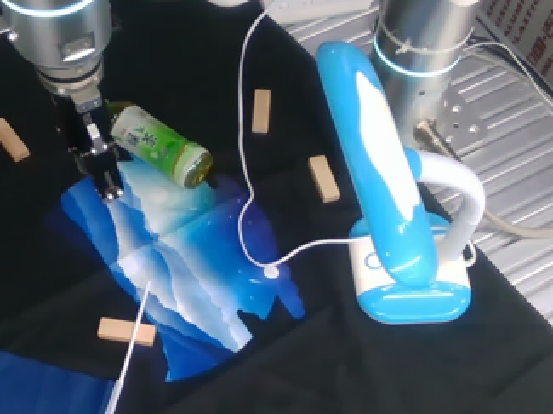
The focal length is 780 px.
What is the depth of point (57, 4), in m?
0.68
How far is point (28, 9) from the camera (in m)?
0.68
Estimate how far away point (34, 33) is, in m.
0.71
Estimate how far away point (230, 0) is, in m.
0.66
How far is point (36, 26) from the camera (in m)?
0.71
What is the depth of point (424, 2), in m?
0.98
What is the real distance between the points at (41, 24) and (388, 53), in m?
0.55
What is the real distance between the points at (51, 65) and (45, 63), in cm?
0.6
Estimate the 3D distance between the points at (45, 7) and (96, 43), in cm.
7.6
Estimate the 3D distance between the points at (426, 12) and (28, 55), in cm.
52.1
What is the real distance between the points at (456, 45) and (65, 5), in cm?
58.4
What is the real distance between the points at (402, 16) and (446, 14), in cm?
5.9
